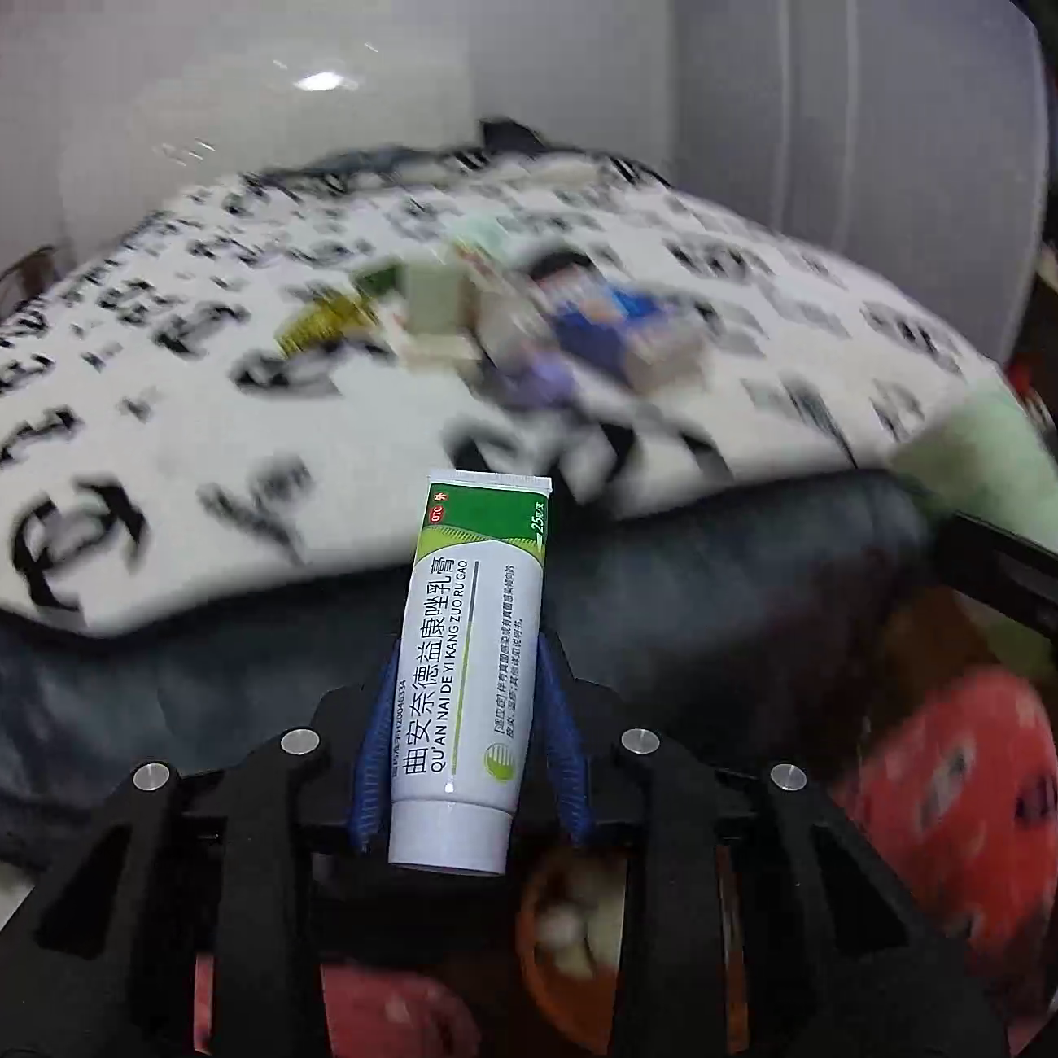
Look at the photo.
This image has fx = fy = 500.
Prompt: Quick check: width of the white tube at <461, 710>, in cm? Just the number.
Response: 3

Prompt: How far does the white tube at <461, 710> lie from the point of view of this shot, in cm? Just the number.
Response: 9

